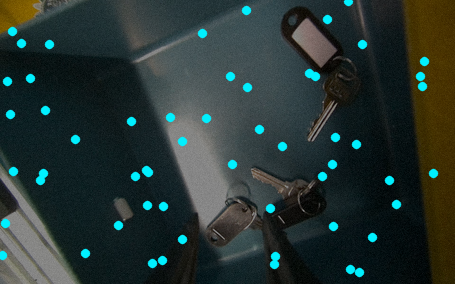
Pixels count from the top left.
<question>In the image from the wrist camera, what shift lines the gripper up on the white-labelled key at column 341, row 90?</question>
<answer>0.080 meters to the right, then 0.065 meters up</answer>
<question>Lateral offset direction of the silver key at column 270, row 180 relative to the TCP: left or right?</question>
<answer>Right</answer>
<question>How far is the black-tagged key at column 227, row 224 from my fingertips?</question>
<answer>0.045 meters</answer>
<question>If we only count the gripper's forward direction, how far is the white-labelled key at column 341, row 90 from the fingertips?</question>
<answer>0.052 meters</answer>
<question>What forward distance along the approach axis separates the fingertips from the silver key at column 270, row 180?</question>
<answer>0.038 meters</answer>
